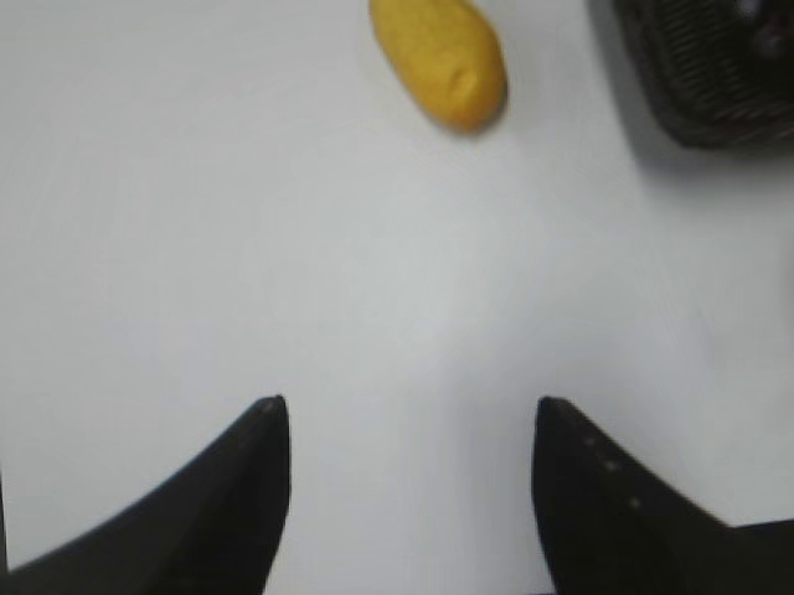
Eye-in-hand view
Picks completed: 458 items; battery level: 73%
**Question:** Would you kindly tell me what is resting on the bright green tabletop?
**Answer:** The tabletop is actually white, with a yellow rounded object on it.

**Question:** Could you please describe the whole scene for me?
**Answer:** A pale, mostly empty tabletop fills most of the view, with a yellow, rounded, oblong object near the top. Part of a dark container is visible in the upper right corner. Two dark gripper fingers reach in from the bottom edge.

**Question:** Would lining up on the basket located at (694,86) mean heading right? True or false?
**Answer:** true

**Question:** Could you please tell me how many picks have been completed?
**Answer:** 458 items have been picked so far.

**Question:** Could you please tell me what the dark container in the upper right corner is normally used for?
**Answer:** Holding or storing items.

